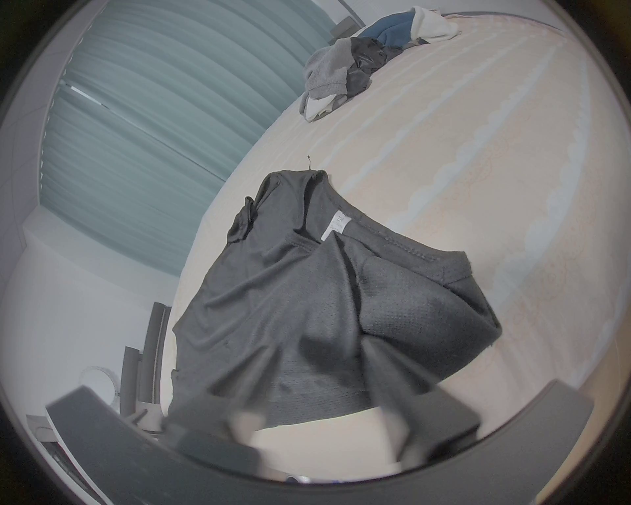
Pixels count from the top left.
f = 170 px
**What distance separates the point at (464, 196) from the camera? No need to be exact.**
9 cm.

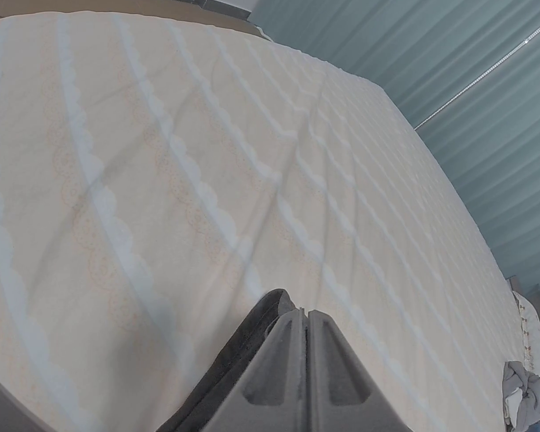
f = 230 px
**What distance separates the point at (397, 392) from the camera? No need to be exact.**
19 cm.

